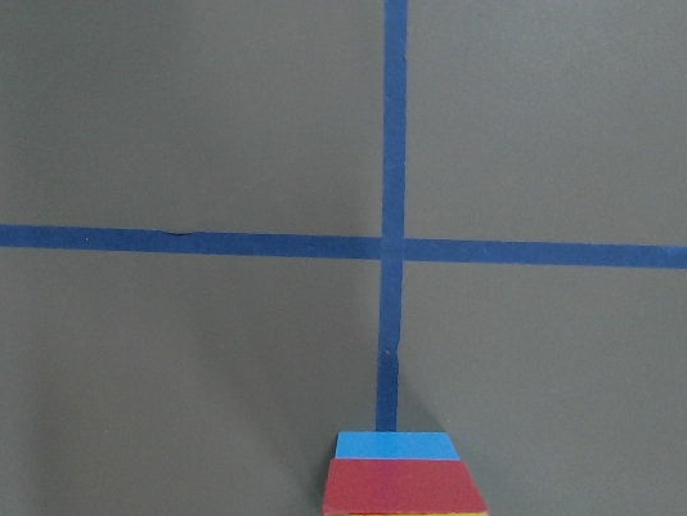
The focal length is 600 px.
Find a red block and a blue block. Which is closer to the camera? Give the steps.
Red block: at (363, 485), depth: about 20.3 cm
Blue block: at (355, 444), depth: about 25.2 cm
Comparison: 20.3 < 25.2
Answer: red block
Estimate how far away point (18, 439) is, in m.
0.276
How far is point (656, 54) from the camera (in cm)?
26.0
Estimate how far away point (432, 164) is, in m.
0.265
